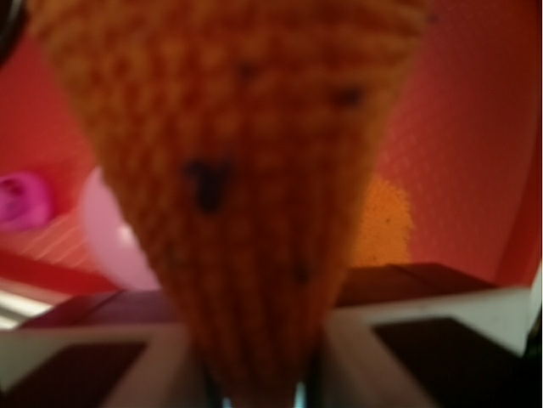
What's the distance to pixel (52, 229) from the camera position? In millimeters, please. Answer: 151 mm
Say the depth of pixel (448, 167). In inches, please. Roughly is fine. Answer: 6 in
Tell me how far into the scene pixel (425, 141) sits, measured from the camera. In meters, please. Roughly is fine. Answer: 0.14 m
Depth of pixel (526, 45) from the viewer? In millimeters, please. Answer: 130 mm
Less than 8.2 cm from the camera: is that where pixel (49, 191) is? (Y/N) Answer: N
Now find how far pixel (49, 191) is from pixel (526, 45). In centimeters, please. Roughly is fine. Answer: 27 cm
